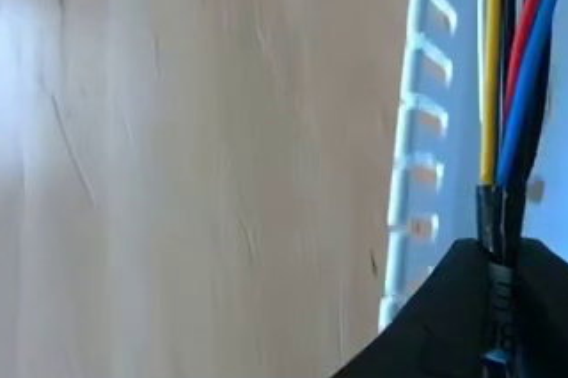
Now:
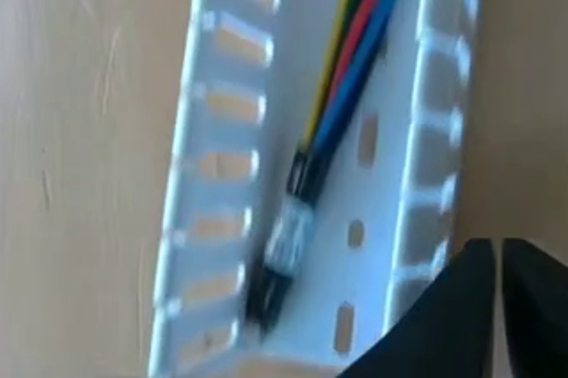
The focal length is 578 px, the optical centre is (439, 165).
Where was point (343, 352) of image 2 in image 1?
hidden
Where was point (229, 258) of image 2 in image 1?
hidden
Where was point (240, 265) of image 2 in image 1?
hidden
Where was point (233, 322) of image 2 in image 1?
hidden
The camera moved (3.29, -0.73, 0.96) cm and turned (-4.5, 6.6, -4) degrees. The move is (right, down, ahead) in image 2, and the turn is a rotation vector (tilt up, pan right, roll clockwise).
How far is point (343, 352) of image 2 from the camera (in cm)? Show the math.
Same point in image 1: hidden, so can't triangulate
Depth by eye ≈ 15.4 cm
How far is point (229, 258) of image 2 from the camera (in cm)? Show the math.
Same point in image 1: hidden, so can't triangulate
Depth by eye ≈ 14.8 cm
